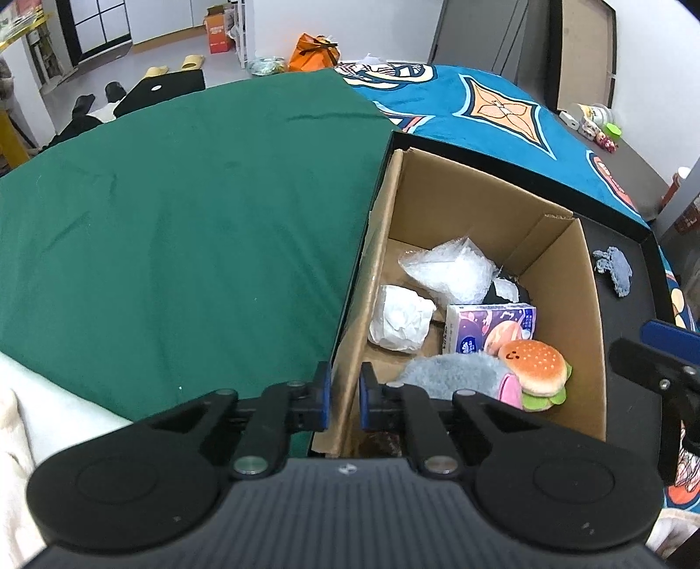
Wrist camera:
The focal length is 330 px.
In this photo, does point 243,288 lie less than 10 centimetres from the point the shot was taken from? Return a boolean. False
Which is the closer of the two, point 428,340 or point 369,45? Point 428,340
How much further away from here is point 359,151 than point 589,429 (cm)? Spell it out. Twenty-three centimetres
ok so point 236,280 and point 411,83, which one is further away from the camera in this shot Point 411,83
